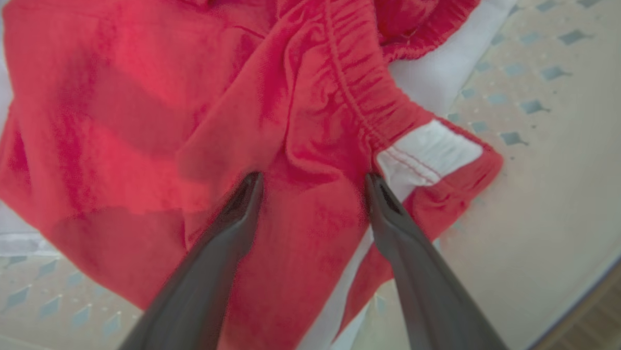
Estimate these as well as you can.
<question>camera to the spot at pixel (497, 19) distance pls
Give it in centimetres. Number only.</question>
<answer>11.4</answer>
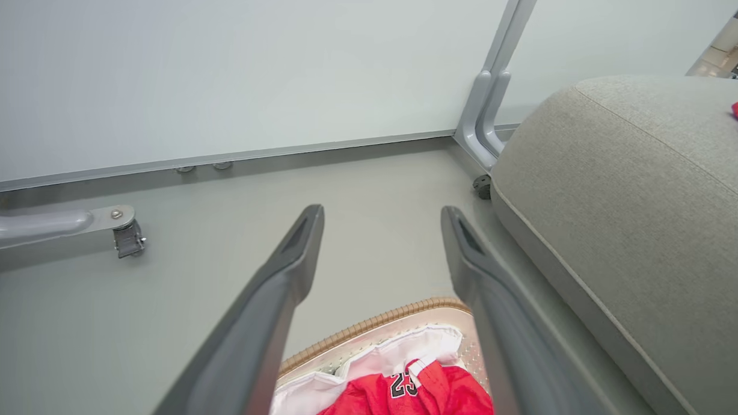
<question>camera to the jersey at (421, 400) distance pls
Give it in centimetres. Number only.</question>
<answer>34.2</answer>
